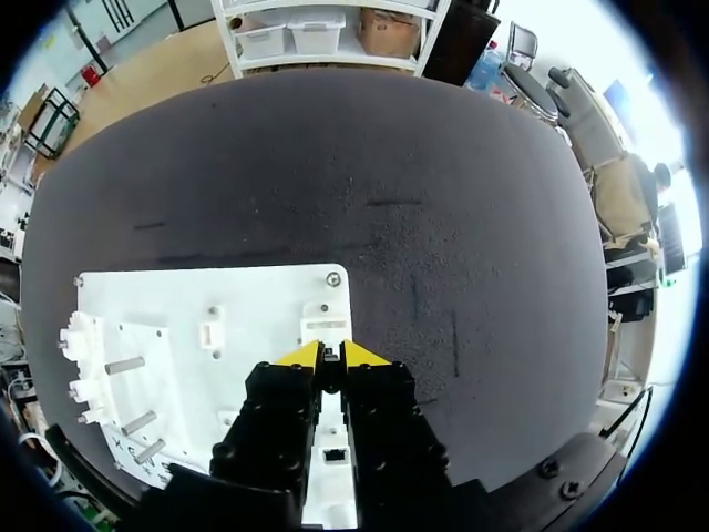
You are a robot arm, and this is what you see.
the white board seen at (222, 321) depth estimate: 14.2 centimeters.
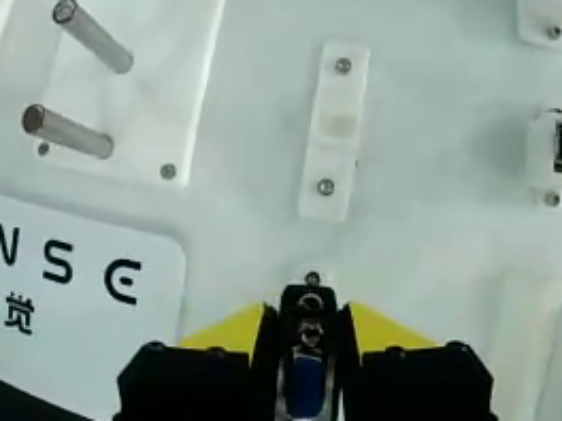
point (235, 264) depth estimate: 14.6 centimeters.
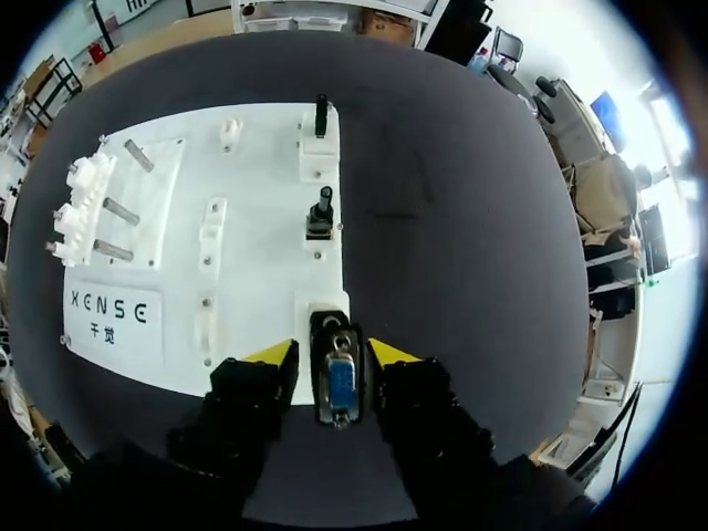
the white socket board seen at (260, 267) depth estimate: 15.4 centimeters.
